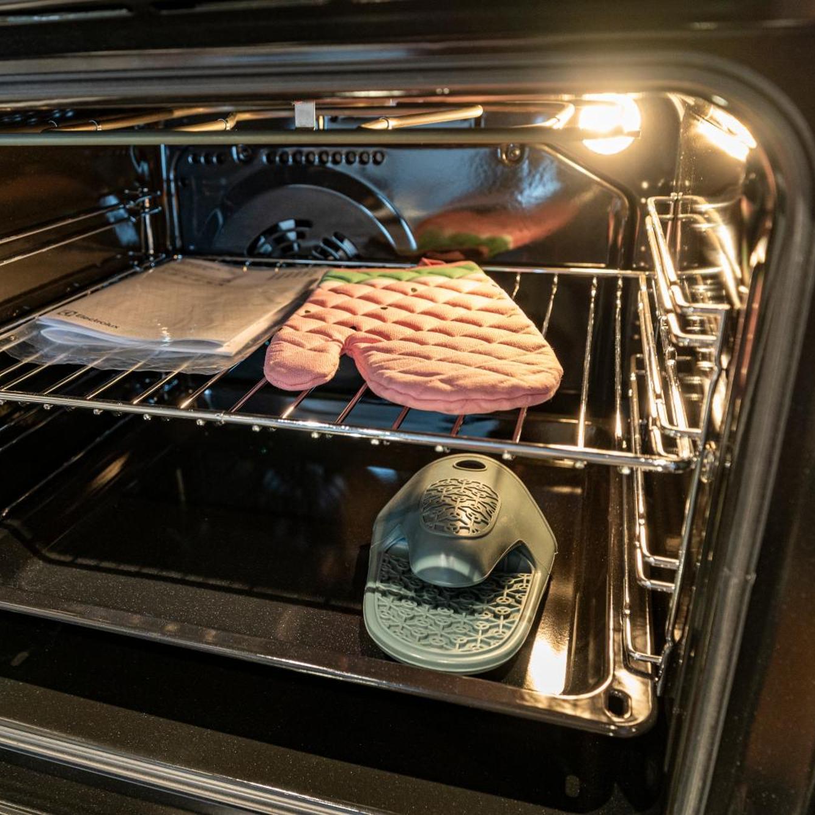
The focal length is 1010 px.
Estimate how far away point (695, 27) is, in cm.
36.0
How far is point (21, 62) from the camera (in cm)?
42.7
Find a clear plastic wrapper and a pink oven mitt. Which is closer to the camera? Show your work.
Clear plastic wrapper: pixel (169, 317), depth ~ 66.0 cm
Pink oven mitt: pixel (417, 340), depth ~ 59.9 cm
Compare the depths: 59.9 < 66.0
Closer to the camera: pink oven mitt
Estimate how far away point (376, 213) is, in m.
0.740
